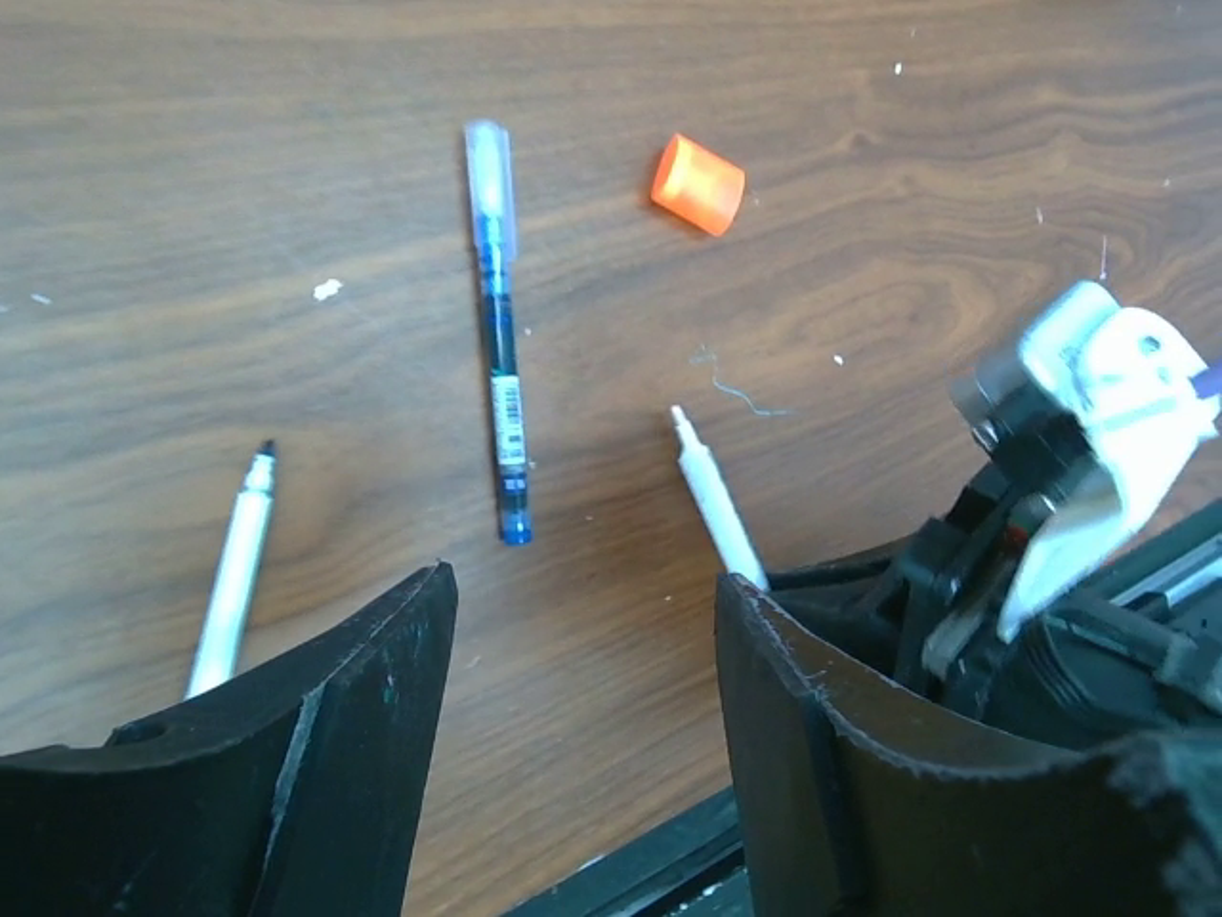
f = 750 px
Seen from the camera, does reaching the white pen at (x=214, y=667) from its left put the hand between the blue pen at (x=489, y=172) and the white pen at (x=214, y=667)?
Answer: No
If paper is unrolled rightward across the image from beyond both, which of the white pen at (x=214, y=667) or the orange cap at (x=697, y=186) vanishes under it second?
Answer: The orange cap
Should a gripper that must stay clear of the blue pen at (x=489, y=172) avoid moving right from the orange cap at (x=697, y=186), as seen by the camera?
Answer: No
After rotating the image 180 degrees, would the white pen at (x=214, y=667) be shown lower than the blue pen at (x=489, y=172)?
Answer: No
